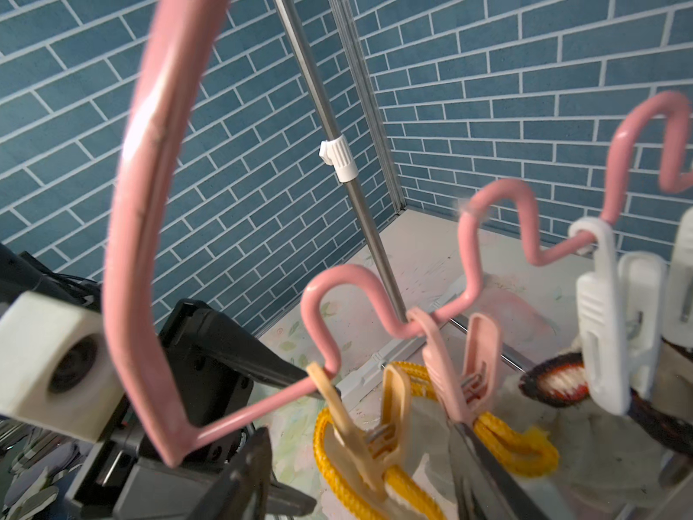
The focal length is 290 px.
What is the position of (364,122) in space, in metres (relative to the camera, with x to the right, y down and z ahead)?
(0.054, -0.379, 0.881)

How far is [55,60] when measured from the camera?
0.51 m

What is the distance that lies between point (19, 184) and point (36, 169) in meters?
0.04

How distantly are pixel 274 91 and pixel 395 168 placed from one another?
42.6 centimetres

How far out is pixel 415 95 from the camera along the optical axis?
2.403ft

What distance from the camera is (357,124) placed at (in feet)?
2.86

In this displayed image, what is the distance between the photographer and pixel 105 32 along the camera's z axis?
21.04 inches

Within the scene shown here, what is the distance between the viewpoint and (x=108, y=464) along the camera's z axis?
13.2 centimetres

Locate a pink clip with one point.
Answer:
(444, 369)

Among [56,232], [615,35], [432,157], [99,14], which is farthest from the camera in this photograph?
[432,157]

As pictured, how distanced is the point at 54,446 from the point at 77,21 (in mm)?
903

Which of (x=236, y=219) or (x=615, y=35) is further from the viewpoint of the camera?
(x=236, y=219)

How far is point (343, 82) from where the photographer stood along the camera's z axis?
2.658 ft

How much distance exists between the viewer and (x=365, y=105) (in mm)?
856

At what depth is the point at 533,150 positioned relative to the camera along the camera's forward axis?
0.58 m

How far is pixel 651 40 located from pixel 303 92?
644mm

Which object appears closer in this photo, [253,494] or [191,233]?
[253,494]

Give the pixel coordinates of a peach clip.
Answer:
[362,437]

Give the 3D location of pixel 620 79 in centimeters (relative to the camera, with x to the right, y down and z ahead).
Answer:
(39.9, -24.6, 42.4)
